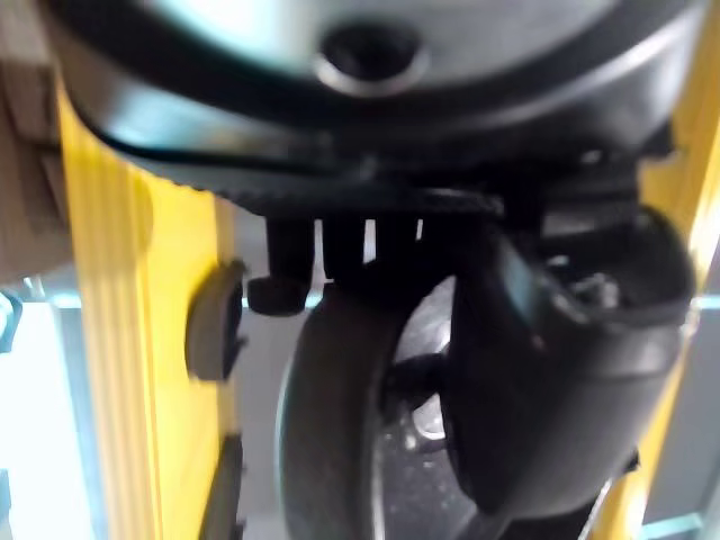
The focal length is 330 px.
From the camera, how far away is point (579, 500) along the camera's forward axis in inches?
2.66

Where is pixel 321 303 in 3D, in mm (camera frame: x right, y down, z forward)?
(-15, 4, 93)

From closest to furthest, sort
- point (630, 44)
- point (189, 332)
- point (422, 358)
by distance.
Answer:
point (630, 44)
point (422, 358)
point (189, 332)

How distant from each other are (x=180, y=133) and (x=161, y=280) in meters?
0.323

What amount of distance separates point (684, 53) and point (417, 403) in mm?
82

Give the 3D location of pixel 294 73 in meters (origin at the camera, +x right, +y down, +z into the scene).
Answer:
(-0.010, -0.027, 0.041)

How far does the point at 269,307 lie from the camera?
0.413 feet

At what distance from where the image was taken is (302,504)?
3.22 inches

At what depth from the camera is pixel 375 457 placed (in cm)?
7.2

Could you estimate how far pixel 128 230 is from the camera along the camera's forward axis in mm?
271

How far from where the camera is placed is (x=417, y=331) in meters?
0.087

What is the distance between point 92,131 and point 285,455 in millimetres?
77

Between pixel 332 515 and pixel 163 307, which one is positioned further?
pixel 163 307

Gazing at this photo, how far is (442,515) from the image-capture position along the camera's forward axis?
0.377 ft

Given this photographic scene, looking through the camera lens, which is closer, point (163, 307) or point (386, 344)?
point (386, 344)

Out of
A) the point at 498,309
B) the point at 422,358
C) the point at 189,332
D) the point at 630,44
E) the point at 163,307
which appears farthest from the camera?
the point at 189,332

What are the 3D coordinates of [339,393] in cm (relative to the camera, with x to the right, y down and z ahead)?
(-0.8, 2.4, 7.7)

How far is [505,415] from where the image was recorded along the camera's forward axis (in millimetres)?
64

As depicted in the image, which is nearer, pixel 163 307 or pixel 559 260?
pixel 559 260

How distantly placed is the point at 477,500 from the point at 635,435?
0.040 metres

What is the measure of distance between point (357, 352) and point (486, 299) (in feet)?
0.109

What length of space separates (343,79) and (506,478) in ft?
0.256

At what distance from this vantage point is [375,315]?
82 millimetres
